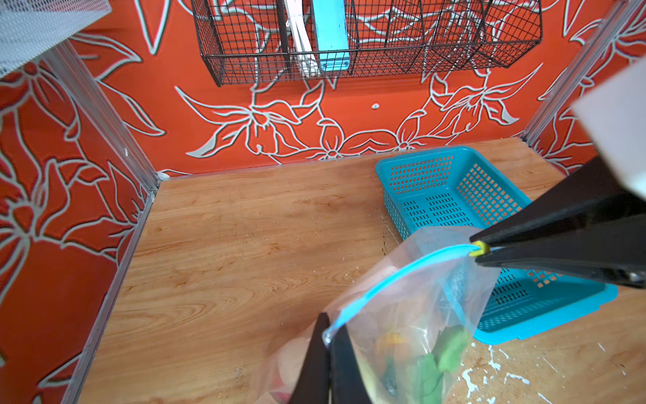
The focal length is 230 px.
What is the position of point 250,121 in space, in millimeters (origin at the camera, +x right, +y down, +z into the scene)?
(-199, -174, 577)

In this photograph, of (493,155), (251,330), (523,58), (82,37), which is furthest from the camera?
(493,155)

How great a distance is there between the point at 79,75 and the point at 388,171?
2.099 ft

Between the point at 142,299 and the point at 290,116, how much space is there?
1.558 ft

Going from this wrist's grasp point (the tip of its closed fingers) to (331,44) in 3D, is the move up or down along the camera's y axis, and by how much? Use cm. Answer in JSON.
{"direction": "up", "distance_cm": 28.0}

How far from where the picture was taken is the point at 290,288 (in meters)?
0.431

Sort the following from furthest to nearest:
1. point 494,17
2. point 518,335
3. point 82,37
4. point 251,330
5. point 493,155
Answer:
point 493,155
point 494,17
point 82,37
point 251,330
point 518,335

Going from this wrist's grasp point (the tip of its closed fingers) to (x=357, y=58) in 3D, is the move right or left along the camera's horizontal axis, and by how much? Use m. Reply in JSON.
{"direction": "right", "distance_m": 0.051}

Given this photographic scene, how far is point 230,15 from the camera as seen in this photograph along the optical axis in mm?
423

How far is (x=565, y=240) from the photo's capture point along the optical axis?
116 millimetres

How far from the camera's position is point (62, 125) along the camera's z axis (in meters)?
0.413

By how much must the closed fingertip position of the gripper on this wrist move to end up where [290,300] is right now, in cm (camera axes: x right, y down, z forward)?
(-6.9, 13.2, 32.3)

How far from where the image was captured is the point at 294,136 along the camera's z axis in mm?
632

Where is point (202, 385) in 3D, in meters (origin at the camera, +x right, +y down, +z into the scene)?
(-0.188, 0.268, 0.337)

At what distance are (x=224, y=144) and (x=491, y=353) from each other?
696mm

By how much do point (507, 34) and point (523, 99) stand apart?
242 millimetres

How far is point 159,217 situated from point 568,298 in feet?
2.623

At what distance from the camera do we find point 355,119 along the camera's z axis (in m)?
0.632

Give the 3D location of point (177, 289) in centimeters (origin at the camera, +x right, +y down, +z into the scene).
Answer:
(-28.4, 16.8, 42.5)

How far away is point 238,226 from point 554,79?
3.185 feet

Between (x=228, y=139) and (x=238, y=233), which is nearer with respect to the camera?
(x=238, y=233)

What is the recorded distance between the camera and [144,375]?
1.125ft

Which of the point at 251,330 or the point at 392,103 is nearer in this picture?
the point at 251,330

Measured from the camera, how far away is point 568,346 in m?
0.375

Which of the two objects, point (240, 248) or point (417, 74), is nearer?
point (240, 248)

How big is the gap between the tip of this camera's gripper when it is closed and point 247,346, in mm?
356

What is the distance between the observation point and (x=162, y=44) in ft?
1.437
